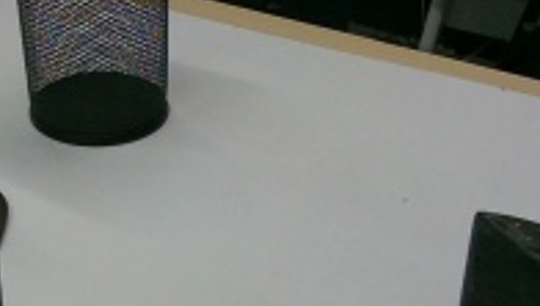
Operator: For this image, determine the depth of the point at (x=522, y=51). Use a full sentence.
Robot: The point at (x=522, y=51) sits 1009 millimeters from the camera.
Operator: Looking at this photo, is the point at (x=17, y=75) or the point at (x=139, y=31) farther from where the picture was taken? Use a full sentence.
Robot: Measured from the camera, the farther of the point at (x=17, y=75) and the point at (x=139, y=31) is the point at (x=17, y=75).
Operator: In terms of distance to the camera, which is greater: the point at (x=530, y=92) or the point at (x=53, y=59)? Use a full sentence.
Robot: Of the point at (x=530, y=92) and the point at (x=53, y=59), the one with the larger depth is the point at (x=530, y=92).
